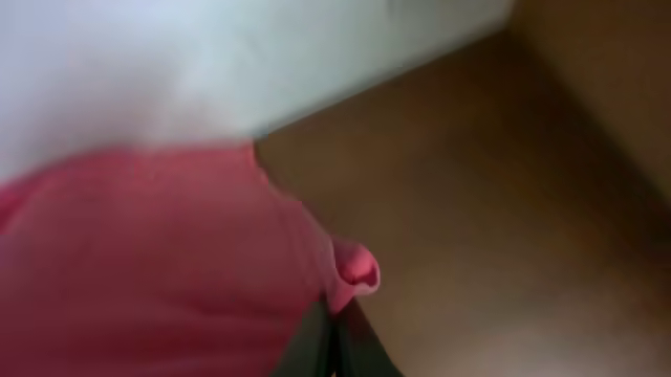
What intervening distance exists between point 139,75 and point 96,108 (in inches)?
2.78

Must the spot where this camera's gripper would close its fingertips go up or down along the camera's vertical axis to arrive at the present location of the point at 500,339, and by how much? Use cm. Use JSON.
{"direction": "down", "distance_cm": 15.6}

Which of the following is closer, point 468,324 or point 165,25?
point 165,25

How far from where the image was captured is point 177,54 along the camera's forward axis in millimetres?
397

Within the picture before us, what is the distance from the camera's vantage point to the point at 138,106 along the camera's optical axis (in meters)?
0.432

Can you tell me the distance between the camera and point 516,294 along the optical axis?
439mm

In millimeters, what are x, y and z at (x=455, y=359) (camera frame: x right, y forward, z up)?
(154, 422, -216)

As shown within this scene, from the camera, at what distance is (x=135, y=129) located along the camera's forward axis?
1.515 ft

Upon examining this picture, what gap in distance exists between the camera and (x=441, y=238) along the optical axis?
1.589 ft

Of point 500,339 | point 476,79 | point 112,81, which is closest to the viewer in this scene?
point 112,81

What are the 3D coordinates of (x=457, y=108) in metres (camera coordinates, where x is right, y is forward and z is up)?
(0.204, 0.554, 0.129)

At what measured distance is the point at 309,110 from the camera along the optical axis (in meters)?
0.564

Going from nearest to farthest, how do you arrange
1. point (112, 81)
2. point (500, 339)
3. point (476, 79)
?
point (112, 81) → point (500, 339) → point (476, 79)

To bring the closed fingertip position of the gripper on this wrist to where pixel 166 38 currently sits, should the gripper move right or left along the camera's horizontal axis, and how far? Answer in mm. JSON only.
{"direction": "left", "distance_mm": 185}

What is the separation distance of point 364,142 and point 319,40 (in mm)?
175

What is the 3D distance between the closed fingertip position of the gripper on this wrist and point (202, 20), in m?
0.383

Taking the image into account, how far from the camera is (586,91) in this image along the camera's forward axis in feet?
1.666

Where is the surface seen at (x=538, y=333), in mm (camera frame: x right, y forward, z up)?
(254, 417, -181)

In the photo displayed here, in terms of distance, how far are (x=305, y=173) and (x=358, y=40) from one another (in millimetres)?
214

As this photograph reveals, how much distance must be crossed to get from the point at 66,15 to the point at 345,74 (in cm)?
34.2

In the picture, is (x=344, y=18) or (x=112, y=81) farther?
(x=344, y=18)

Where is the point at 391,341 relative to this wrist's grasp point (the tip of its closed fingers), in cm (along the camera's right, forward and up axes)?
(7.8, 35.0, -16.8)

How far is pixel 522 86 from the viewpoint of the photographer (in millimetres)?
550

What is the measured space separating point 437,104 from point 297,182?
0.870 feet

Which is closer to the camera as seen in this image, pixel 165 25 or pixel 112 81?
pixel 165 25

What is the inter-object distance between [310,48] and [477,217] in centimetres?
33.3

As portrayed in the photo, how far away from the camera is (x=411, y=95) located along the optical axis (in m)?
0.573
